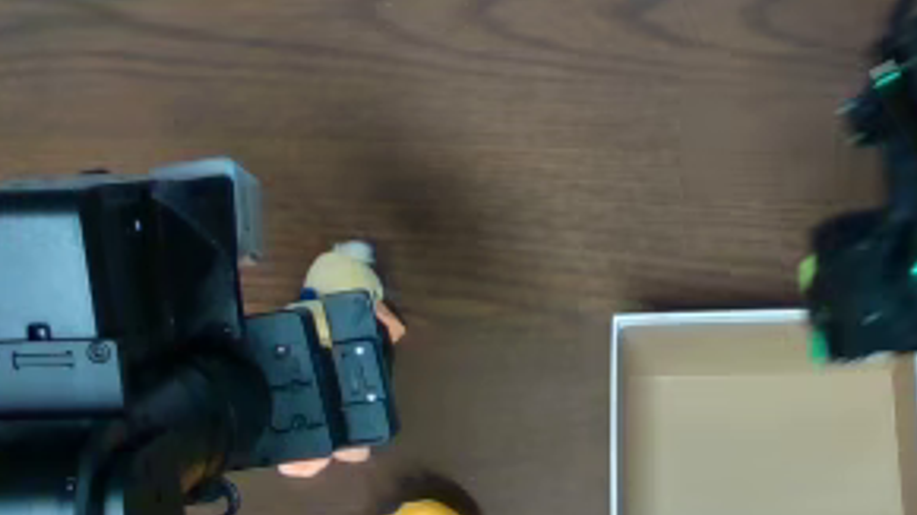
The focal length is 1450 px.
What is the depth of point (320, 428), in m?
0.608
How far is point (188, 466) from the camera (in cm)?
53.9
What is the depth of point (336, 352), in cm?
62.1
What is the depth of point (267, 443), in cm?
61.3
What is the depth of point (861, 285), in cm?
65.2
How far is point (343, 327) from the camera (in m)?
0.624
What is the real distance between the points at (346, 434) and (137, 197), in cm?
15.9
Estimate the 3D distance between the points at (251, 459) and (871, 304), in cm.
28.0
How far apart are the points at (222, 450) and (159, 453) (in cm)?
9.3
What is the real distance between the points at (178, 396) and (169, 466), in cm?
6.0
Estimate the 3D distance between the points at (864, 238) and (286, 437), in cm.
26.9
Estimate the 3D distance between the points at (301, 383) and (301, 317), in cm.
2.8
